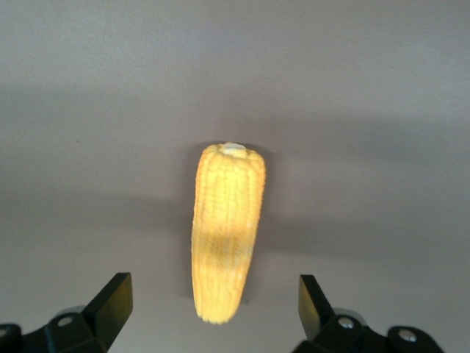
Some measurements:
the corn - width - 5 cm
